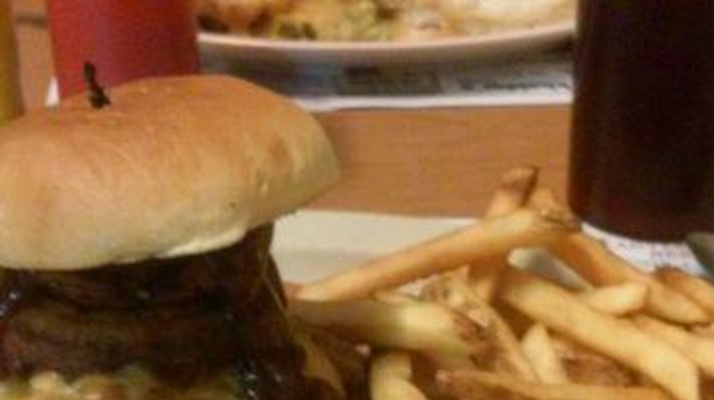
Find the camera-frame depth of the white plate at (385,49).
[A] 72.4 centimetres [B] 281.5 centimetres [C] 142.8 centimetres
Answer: A
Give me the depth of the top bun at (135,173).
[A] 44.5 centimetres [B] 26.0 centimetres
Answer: A
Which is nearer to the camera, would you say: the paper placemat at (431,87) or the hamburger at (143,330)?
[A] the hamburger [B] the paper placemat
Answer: A
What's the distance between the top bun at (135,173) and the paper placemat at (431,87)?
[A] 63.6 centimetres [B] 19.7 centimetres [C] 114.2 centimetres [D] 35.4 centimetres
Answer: D
